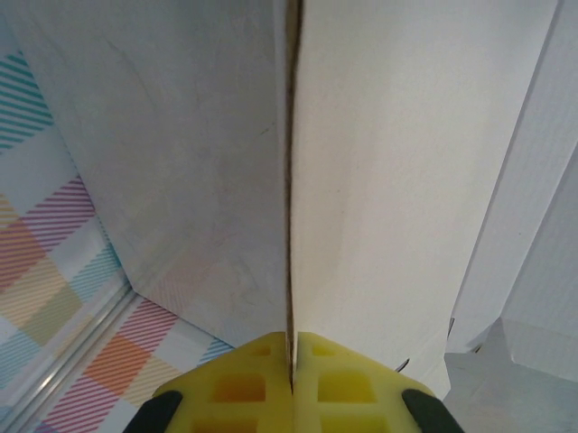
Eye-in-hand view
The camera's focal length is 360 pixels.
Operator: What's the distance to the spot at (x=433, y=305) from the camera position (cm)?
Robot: 18.3
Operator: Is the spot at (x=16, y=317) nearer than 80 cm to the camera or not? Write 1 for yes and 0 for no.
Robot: 1
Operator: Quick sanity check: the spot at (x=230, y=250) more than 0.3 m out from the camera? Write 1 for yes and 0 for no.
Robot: 1
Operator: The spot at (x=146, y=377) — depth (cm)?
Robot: 66.5
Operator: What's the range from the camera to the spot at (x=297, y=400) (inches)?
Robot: 2.4
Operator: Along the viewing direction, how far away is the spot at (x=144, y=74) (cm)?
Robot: 27.5
